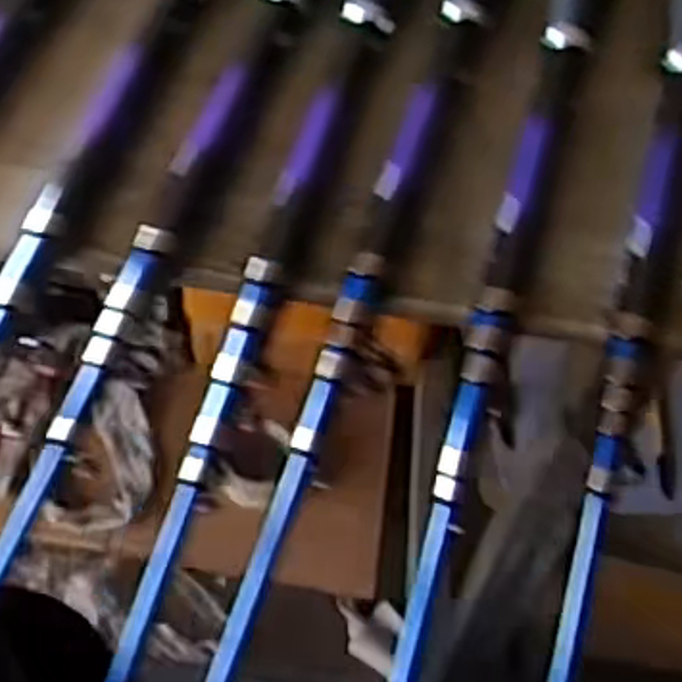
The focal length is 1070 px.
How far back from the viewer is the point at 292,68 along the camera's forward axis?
48.6 cm

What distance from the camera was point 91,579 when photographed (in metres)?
1.09

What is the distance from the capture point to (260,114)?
475 mm

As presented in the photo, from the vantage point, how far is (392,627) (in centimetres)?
106.9

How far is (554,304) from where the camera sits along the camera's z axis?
447 millimetres

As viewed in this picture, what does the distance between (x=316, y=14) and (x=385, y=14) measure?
0.03 metres

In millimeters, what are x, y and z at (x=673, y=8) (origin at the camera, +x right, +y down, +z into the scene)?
(161, -162, 531)

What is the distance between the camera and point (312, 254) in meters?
0.43

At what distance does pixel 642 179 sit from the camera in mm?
462

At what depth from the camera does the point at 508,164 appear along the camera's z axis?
0.46m

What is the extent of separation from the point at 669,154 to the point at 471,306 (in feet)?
0.41

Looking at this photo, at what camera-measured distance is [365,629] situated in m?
1.09

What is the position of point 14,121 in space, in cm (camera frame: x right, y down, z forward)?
(-14.4, -9.7, 46.2)

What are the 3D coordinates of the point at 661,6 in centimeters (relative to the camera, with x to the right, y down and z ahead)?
(15.6, -16.4, 53.3)
